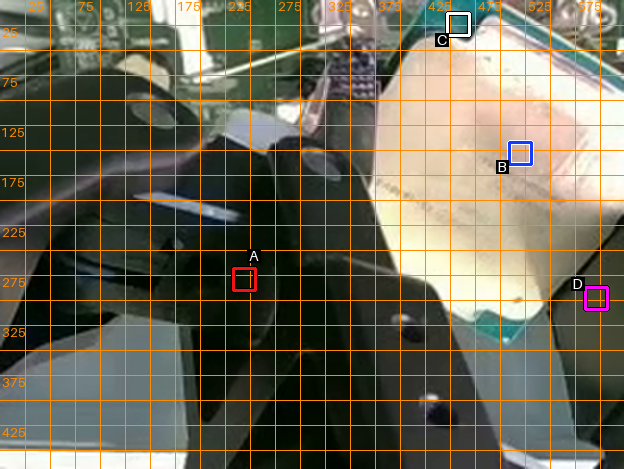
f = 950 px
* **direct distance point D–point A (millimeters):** 62
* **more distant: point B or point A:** point B
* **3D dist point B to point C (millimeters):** 21
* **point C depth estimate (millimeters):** 133
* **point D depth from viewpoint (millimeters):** 143
